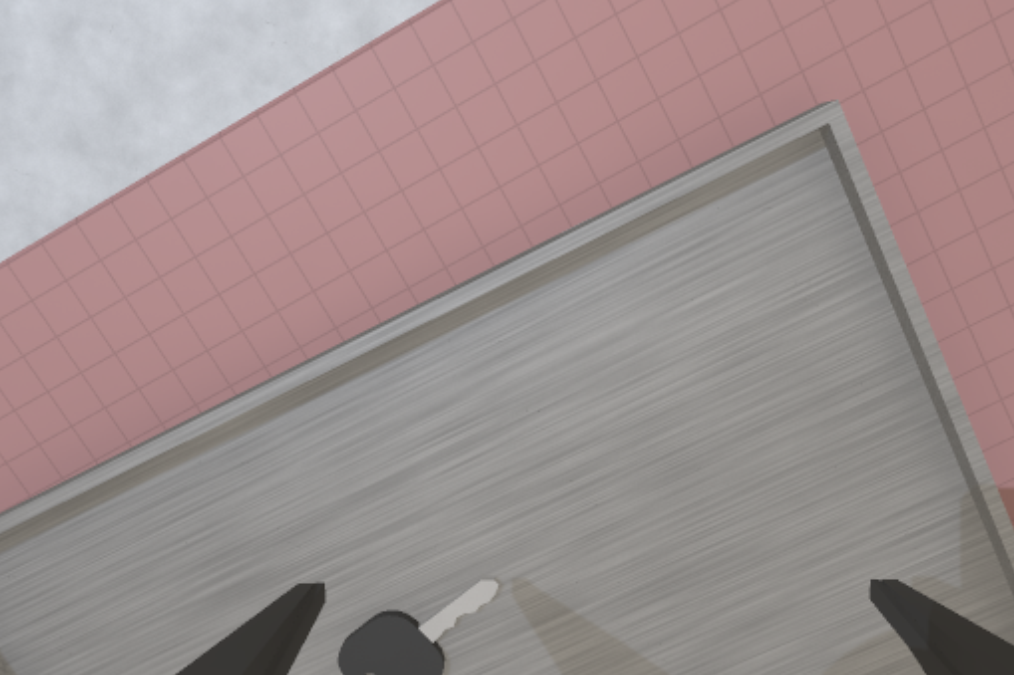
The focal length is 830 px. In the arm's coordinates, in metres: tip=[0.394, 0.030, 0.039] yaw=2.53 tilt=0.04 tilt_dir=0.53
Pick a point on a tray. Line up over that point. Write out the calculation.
Tray: at (610, 496)
Where the gripper would land: (584, 461)
Error right in the image ≈ 0.007 m
Error up in the image ≈ -0.011 m
Image right, in the arm's axes = (cos(yaw), sin(yaw)) = (cos(2.53), sin(2.53)) = (-0.819, 0.574)
Image up, in the arm's axes = (-sin(yaw), cos(yaw)) = (-0.574, -0.819)
Move = error right × image right + error up × image up = 0.007 × (-0.819, 0.574) + (-0.011) × (-0.574, -0.819) = (0.001, 0.013) m
New position = tip + move = (0.394, 0.030) + (0.001, 0.013) = (0.395, 0.043) m
Distance to move = √(0.001² + 0.013²) = 0.013 m
Lined up before the move (within 0.02 m)? 0.013 < 0.02, so yes
